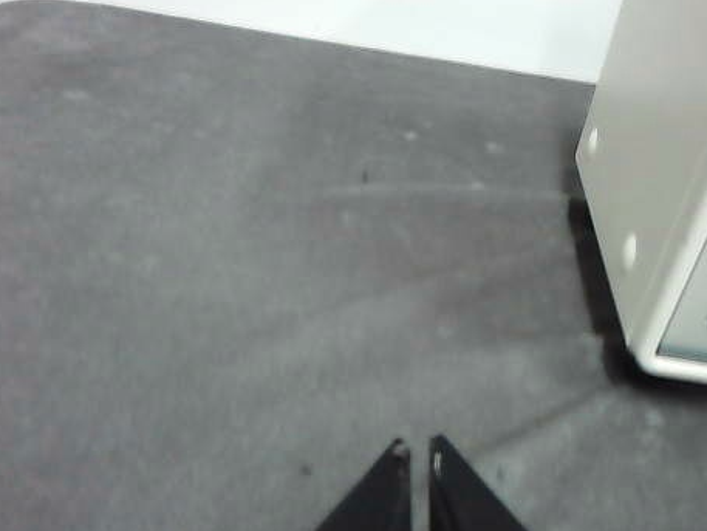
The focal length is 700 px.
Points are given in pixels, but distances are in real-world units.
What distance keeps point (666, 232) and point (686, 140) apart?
0.119 ft

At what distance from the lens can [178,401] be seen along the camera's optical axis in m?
0.284

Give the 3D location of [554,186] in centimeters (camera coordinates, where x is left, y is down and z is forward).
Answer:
(-14.0, -5.5, 48.3)

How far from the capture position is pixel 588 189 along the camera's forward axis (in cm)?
40.6

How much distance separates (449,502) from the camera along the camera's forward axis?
9.3 cm

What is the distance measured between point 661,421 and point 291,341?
16.7 centimetres

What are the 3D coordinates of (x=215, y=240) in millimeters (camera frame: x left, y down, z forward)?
(73, -13, 385)

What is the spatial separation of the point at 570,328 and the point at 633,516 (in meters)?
0.113

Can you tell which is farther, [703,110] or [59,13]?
[59,13]

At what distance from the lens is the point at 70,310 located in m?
0.325

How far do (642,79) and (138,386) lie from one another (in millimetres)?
267

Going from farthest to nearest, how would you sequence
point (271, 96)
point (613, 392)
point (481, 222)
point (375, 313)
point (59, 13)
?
point (59, 13) > point (271, 96) > point (481, 222) > point (375, 313) > point (613, 392)

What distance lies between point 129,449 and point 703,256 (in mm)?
222

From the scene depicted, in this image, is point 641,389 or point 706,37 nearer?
point 706,37

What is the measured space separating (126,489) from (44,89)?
1.229 ft

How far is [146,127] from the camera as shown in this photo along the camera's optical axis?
1.621 ft

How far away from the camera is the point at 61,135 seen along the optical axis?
0.470 metres

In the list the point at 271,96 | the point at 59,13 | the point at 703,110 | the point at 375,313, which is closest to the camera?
the point at 703,110

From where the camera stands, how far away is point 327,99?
575 mm

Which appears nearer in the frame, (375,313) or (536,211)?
(375,313)

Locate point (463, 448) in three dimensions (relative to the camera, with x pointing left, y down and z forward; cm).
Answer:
(-4.3, 7.2, 27.3)

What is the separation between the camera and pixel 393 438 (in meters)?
0.275

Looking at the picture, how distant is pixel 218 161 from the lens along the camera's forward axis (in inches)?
18.23
